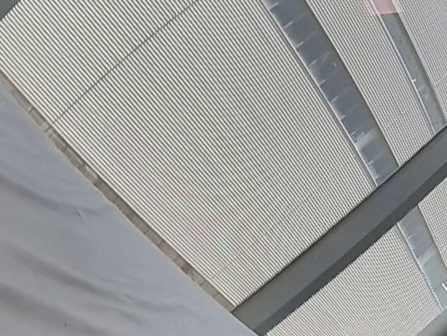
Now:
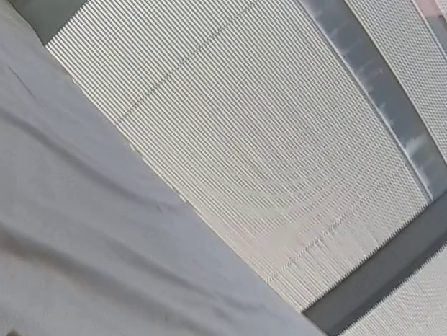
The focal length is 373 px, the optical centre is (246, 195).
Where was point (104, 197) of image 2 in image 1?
[23, 203]
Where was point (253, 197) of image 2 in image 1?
[193, 190]
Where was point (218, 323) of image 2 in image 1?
[133, 321]
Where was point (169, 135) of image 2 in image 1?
[108, 130]
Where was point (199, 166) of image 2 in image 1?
[138, 159]
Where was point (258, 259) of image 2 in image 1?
[199, 250]
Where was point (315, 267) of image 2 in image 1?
[257, 258]
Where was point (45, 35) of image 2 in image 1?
out of view
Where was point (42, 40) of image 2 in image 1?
out of view
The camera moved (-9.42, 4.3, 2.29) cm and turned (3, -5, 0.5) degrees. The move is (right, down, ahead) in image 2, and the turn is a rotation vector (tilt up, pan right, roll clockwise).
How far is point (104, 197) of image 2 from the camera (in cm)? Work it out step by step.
Match in image 1: (23, 203)
Lens distortion: too large to triangulate
Depth by eye ≈ 57.1 cm
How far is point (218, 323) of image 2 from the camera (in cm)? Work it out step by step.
Match in image 1: (133, 321)
Lens distortion: too large to triangulate
Depth by eye ≈ 59.1 cm
